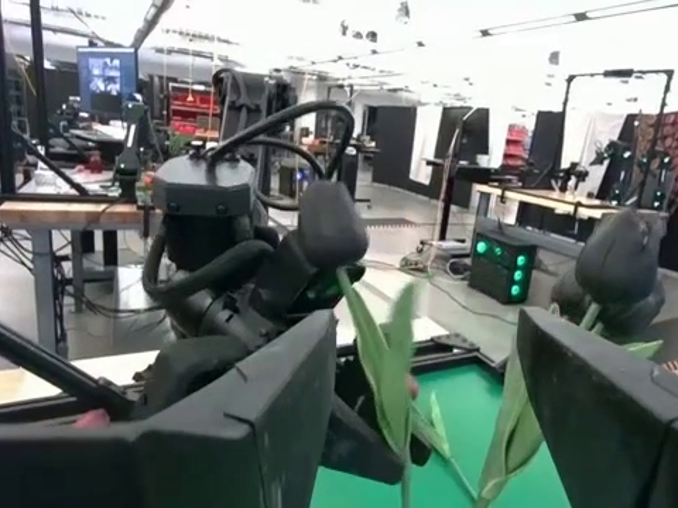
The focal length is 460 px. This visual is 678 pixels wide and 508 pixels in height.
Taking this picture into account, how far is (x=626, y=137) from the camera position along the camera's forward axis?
3983 mm

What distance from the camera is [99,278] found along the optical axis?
282.0 cm

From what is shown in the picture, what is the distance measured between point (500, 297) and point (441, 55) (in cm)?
309.7

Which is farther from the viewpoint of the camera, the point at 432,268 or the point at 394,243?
the point at 394,243

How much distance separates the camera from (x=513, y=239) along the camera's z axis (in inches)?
150.67

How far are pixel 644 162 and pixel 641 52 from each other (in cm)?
176.0

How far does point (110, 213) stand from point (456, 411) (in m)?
1.526

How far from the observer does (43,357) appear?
0.504 metres

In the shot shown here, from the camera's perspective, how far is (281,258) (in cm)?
27.3

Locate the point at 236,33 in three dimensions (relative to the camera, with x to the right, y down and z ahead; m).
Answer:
(-1.135, -2.480, 5.192)

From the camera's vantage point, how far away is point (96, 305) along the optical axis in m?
2.620

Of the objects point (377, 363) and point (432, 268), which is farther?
point (432, 268)

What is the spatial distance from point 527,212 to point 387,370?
14.247 feet

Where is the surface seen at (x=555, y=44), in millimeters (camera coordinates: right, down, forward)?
(2445, -2368, 4888)

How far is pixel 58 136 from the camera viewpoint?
9.003 feet

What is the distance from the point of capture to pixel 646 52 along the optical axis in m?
4.593

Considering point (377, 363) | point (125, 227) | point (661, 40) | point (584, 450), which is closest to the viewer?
point (584, 450)
